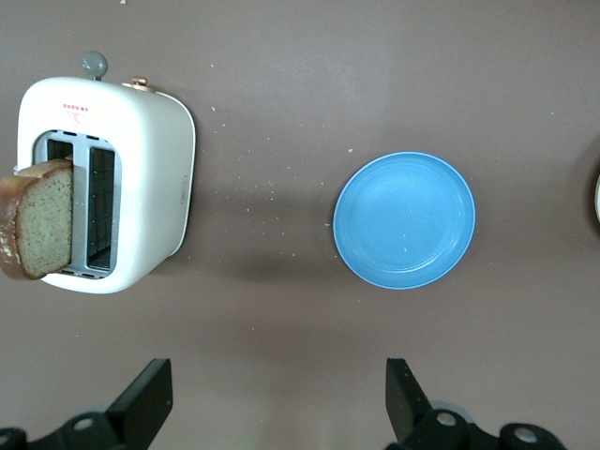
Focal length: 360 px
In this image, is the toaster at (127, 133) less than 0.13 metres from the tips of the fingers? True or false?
false
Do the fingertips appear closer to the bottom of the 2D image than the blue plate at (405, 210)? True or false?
true
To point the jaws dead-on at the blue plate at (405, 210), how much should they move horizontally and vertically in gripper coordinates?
right: 0.156 metres; up: 0.057 metres
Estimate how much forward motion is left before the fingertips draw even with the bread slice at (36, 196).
around 0.160 metres
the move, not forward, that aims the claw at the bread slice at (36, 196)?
left: 0.225 metres; up: 0.077 metres
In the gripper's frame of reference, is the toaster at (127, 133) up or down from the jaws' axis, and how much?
up: 0.138 metres
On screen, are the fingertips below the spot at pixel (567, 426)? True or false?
false
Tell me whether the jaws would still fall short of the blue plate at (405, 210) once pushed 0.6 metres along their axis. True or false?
false
